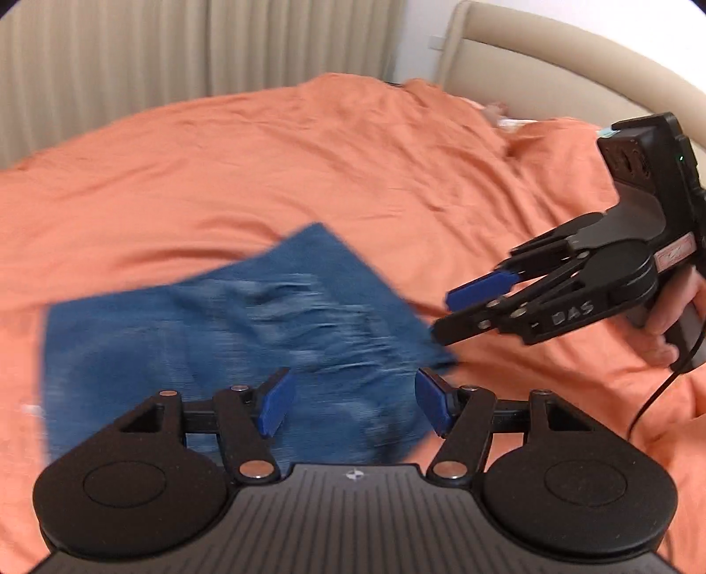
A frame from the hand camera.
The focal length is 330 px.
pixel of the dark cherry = no dark cherry in this image
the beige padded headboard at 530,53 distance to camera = 1003 mm
